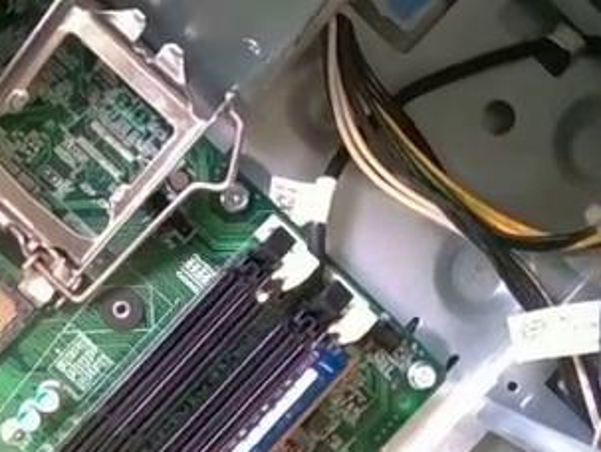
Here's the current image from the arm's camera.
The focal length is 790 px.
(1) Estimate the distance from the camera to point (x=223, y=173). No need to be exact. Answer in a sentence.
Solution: Point (x=223, y=173) lies at roughly 8 inches from the camera.
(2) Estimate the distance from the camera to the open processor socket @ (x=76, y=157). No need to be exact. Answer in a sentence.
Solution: The open processor socket @ (x=76, y=157) lies at roughly 8 inches from the camera.
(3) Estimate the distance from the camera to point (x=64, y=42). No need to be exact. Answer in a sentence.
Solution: Point (x=64, y=42) lies at roughly 8 inches from the camera.
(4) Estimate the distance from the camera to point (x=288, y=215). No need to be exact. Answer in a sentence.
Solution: Point (x=288, y=215) lies at roughly 9 inches from the camera.
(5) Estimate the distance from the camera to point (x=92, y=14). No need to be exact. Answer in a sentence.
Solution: Point (x=92, y=14) lies at roughly 7 inches from the camera.
